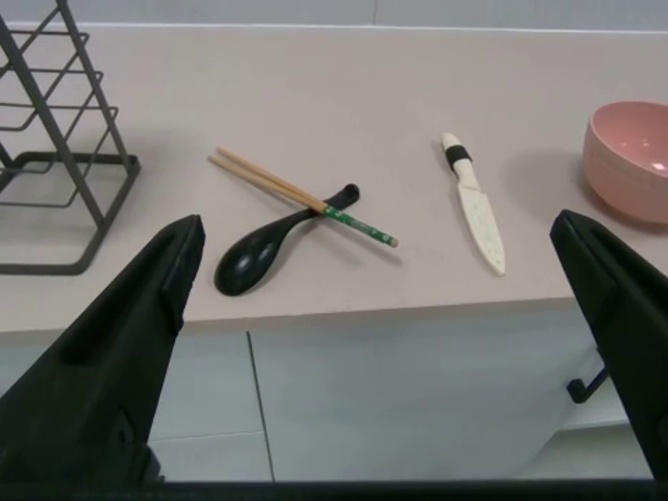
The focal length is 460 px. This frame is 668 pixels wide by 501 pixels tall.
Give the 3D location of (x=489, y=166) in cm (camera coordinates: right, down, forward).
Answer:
(16.8, -9.1, 49.1)

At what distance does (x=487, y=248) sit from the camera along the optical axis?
38.6 centimetres

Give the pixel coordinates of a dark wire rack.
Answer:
(9,125)

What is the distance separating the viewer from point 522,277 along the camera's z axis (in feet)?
1.220

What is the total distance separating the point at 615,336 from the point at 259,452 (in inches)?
20.94

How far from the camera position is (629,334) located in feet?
0.300

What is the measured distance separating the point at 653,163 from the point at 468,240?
241 mm

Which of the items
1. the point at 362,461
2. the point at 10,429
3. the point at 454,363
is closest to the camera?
the point at 10,429

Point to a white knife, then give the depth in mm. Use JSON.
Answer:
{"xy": [476, 216], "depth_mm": 416}

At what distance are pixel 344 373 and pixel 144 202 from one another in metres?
0.244

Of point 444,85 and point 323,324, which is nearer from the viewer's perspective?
point 323,324

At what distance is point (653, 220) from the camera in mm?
402

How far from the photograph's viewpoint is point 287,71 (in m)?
0.649

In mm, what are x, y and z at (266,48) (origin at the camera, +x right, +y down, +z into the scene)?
(-104, -310, 706)

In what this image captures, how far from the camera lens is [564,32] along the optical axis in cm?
83.1

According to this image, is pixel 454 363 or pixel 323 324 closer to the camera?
pixel 323 324

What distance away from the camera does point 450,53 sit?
28.57 inches

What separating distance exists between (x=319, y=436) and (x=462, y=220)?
305 millimetres

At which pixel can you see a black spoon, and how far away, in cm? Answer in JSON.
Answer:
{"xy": [266, 249], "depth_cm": 35.3}

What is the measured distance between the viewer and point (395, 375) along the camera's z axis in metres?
0.444
